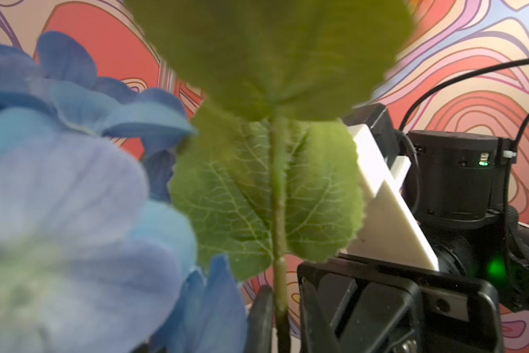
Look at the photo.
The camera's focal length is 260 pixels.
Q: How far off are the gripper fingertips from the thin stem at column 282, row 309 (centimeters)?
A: 1.5 cm
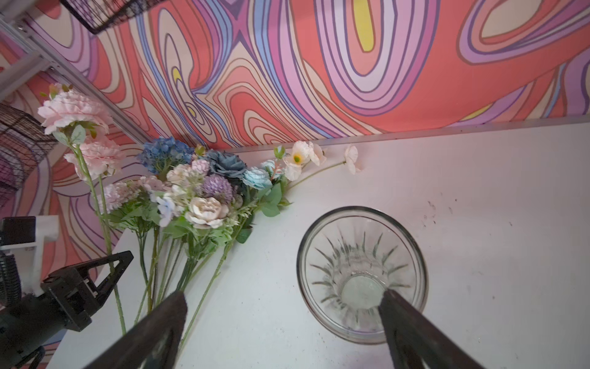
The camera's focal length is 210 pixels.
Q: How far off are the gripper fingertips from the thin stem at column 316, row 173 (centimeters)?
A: 41.4 cm
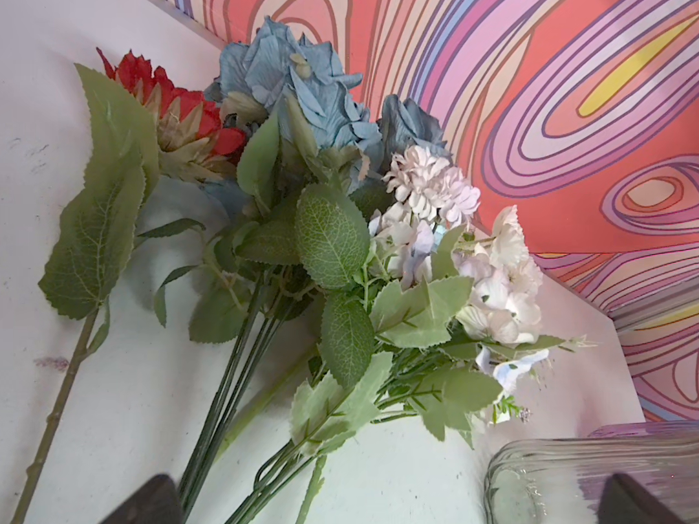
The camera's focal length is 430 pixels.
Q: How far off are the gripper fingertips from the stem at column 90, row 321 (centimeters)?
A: 20.3 cm
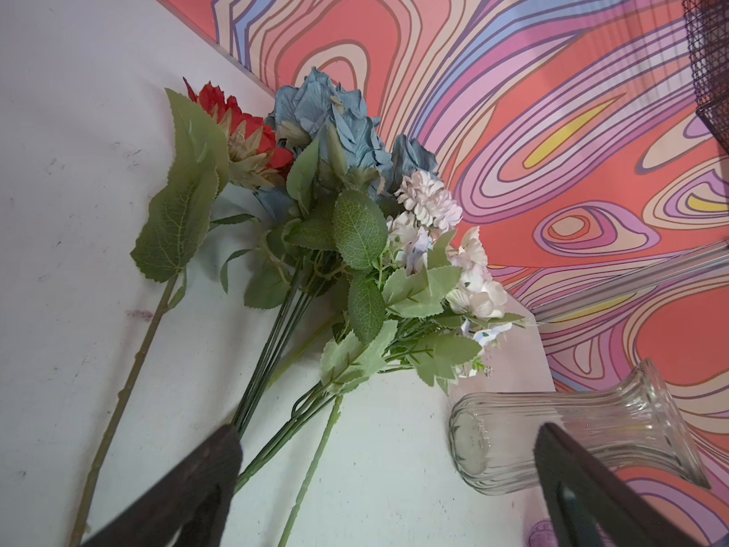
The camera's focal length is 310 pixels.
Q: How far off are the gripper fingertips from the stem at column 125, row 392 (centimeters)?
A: 17.1 cm
